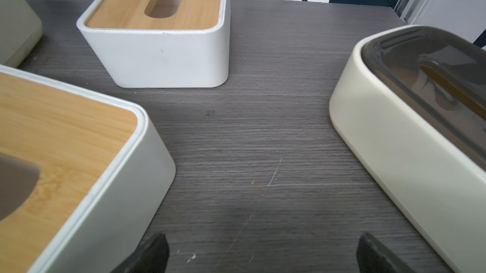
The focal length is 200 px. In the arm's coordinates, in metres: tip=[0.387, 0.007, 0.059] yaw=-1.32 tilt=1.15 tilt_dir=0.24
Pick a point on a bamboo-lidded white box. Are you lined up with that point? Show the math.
Bamboo-lidded white box: at (153, 26)
Where the gripper would land if lowered straight down: (263, 258)
Error right in the picture ≈ -0.100 m
Error up in the picture ≈ 0.150 m
Picture right, in the arm's axes = (cos(yaw), sin(yaw)) = (cos(-1.32), sin(-1.32)) = (0.248, -0.969)
Picture up, in the arm's axes = (-sin(yaw), cos(yaw)) = (0.969, 0.248)
Move = error right · picture right + error up · picture up = -0.100 · (0.248, -0.969) + 0.150 · (0.969, 0.248) = (0.121, 0.134) m
Goal = tip + move = (0.387, 0.007) + (0.121, 0.134) = (0.508, 0.141) m
Distance to move = √(0.121² + 0.134²) = 0.181 m
Lined up (within 0.02 m)? 0.181 ≥ 0.02, so no
